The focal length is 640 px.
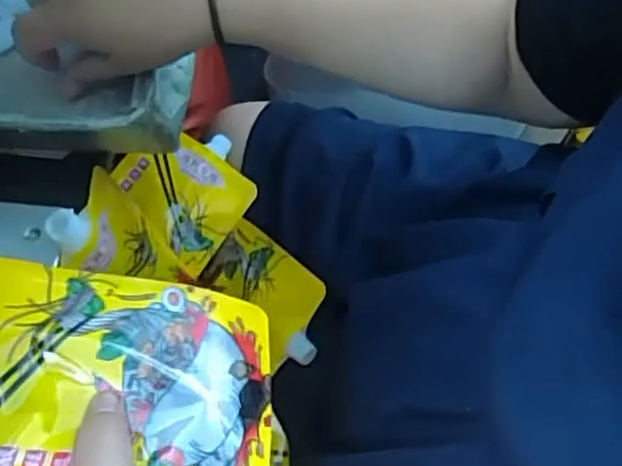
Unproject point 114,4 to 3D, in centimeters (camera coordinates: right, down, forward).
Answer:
(-11.3, -13.1, 35.9)

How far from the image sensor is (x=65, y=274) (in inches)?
13.22

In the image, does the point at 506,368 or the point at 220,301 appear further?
the point at 220,301

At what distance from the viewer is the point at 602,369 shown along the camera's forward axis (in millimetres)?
264

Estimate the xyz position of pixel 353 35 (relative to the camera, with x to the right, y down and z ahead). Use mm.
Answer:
(27, -123, 392)

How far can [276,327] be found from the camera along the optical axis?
1.776ft

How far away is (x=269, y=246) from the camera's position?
1.855 ft

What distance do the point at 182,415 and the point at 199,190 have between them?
0.29m

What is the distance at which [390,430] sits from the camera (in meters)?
0.37

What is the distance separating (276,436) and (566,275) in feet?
1.00

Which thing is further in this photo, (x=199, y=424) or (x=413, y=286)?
(x=413, y=286)

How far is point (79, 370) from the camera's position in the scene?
1.007ft

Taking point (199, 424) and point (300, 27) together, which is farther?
point (300, 27)

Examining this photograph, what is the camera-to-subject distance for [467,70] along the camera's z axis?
41.0 cm

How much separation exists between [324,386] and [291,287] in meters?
0.10

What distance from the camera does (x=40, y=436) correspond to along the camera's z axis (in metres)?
0.29

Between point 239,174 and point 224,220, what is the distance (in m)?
0.04

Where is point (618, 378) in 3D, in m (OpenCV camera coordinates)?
(0.122, 0.057, 0.259)

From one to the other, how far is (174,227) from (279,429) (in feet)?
0.63

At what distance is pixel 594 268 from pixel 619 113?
76 millimetres

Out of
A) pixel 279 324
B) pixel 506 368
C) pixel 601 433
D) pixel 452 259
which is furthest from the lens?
pixel 279 324

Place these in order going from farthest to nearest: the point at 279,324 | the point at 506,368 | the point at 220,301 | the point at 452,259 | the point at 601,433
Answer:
the point at 279,324 > the point at 452,259 > the point at 220,301 > the point at 506,368 > the point at 601,433

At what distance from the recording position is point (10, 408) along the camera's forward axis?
11.74 inches
